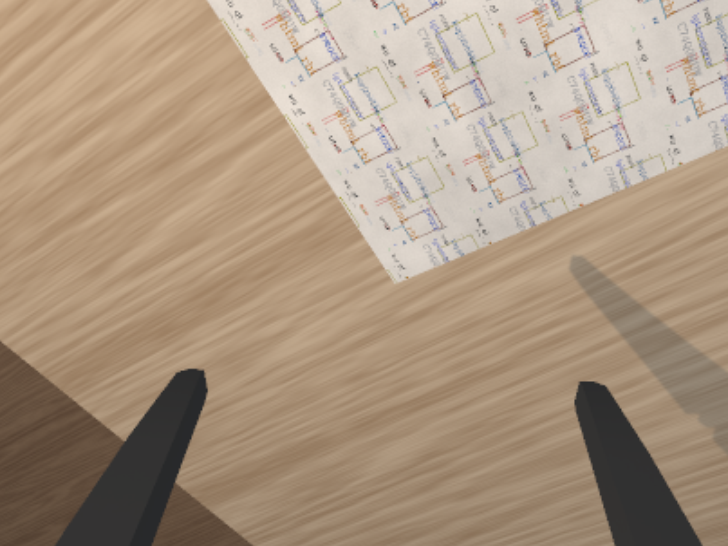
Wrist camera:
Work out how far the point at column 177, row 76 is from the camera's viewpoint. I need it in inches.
13.3 in

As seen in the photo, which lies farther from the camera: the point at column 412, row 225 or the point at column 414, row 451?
the point at column 414, row 451

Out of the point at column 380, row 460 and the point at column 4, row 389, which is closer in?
the point at column 380, row 460

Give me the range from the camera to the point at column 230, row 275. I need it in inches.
16.2 in

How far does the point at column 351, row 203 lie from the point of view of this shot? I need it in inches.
14.6 in

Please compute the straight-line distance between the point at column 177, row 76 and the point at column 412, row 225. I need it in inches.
6.1 in

